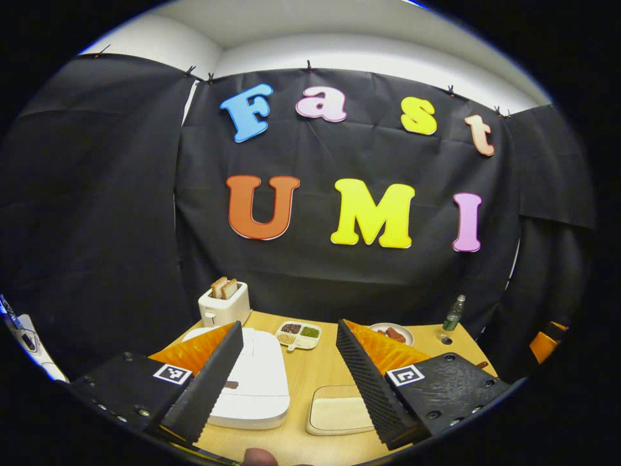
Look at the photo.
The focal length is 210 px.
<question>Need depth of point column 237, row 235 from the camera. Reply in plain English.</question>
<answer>Around 81.8 centimeters.</answer>
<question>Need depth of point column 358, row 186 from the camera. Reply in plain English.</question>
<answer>Around 78.6 centimeters.</answer>
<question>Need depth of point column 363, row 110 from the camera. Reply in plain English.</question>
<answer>Around 71.4 centimeters.</answer>
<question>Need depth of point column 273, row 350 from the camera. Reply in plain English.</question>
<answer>Around 38.5 centimeters.</answer>
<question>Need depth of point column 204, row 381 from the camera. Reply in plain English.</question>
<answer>Around 6.1 centimeters.</answer>
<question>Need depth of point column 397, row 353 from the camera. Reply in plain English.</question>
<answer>Around 9.1 centimeters.</answer>
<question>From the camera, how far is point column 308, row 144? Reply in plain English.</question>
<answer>It's 77.2 centimeters away.</answer>
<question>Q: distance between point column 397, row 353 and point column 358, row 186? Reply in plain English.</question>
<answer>I'd say 76.4 centimeters.</answer>
